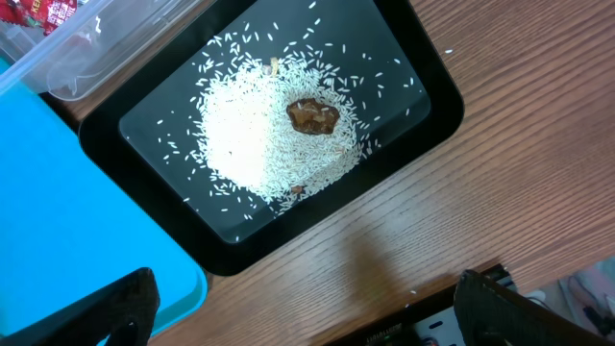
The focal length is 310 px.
tool tip to the black tray seen at (x=410, y=134) along axis: 207 mm.
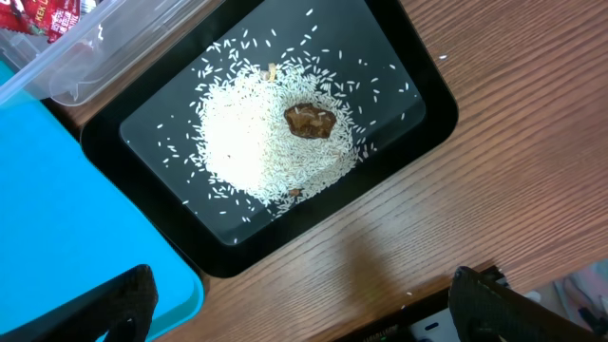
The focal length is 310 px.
tool tip to the black tray seen at (x=406, y=138) along axis: 206 mm.
